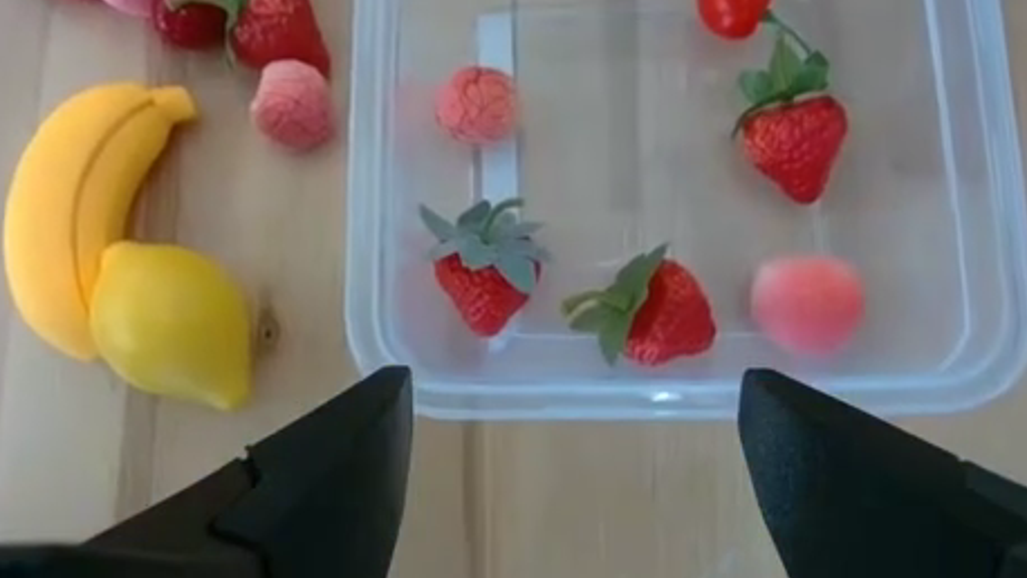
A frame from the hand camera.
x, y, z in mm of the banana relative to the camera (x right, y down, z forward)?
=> (-135, -43, 235)
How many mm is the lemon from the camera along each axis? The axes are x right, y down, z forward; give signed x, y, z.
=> (-102, 16, 216)
